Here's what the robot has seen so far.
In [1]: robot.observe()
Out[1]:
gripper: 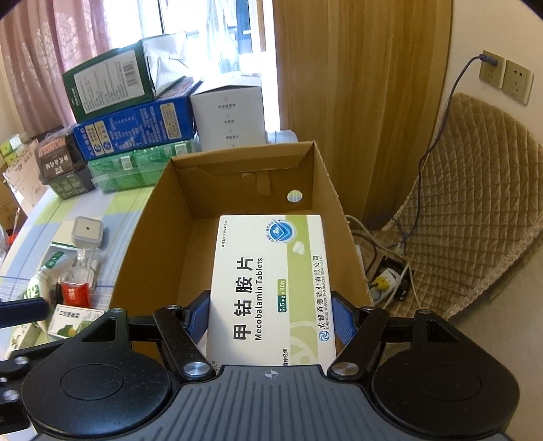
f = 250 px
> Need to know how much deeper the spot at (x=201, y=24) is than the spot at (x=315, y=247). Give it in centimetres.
About 114.2 cm.
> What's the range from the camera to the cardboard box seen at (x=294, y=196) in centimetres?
About 39.9 cm.
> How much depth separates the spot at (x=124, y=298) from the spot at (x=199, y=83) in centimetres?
About 24.3 cm.
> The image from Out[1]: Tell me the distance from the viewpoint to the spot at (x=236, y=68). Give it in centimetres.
About 161.8 cm.
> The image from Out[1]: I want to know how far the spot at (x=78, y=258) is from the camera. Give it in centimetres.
About 37.2 cm.
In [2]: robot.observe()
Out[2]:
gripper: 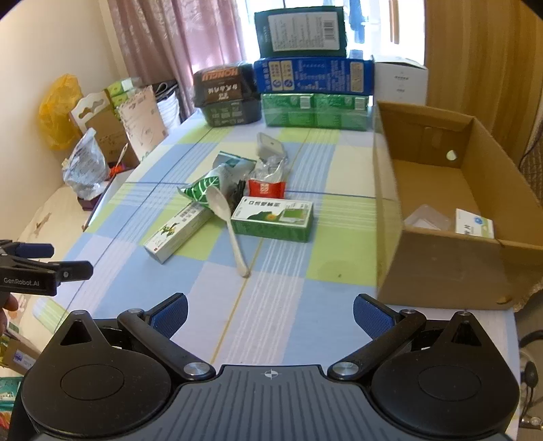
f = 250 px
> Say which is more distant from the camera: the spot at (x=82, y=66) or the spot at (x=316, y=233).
The spot at (x=82, y=66).
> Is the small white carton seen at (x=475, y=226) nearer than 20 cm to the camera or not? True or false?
False.
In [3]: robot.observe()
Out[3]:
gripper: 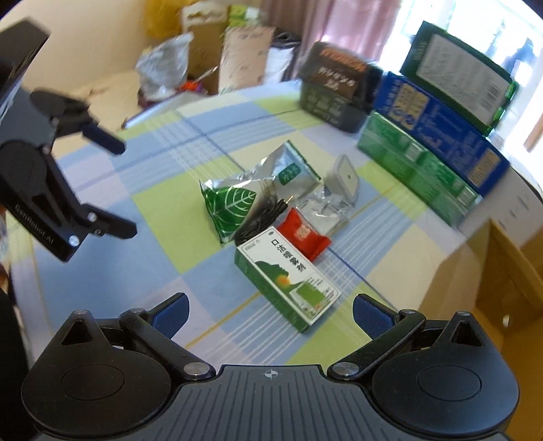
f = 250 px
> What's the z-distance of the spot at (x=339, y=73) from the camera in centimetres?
About 42.5 cm.
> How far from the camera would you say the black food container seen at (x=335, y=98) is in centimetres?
About 46.2 cm.
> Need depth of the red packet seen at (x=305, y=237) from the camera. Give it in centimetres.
About 29.3 cm.
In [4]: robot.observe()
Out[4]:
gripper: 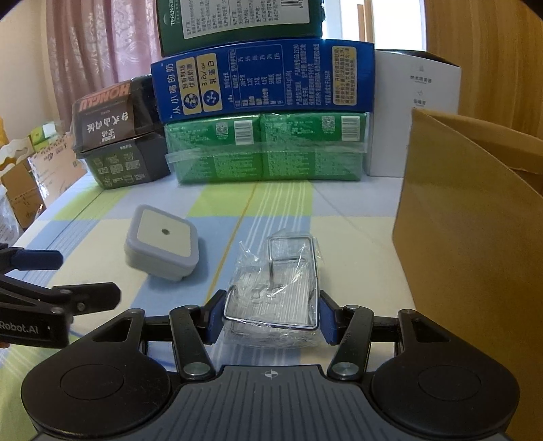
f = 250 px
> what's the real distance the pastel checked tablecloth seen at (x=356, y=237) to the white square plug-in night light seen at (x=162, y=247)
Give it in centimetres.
About 17.4 cm.
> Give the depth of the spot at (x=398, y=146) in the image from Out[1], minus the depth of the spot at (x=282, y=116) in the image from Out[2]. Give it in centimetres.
9.7 cm.
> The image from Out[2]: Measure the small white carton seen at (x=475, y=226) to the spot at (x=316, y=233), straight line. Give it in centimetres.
About 25.3 cm.
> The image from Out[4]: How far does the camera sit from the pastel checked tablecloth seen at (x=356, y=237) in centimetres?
About 23.5 cm.
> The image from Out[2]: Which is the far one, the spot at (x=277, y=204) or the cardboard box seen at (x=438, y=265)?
The spot at (x=277, y=204).
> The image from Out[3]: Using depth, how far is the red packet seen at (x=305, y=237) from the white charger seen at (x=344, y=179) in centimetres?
About 12.2 cm.
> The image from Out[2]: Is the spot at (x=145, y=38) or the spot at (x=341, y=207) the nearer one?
The spot at (x=341, y=207).
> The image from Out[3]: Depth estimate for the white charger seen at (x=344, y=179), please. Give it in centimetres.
About 35.1 cm.
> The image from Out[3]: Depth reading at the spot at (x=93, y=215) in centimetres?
About 13.9 cm.
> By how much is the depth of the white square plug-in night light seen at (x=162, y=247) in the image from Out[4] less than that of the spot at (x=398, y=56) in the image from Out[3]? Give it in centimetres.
86.2 cm.
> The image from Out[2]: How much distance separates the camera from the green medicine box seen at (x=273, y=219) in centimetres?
About 35.6 cm.
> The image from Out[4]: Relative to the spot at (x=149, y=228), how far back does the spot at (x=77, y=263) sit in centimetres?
About 4.1 cm.
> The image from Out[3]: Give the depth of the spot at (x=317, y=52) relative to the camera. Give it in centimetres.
About 42.3 cm.
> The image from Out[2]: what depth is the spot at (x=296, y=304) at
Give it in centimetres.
About 29.3 cm.
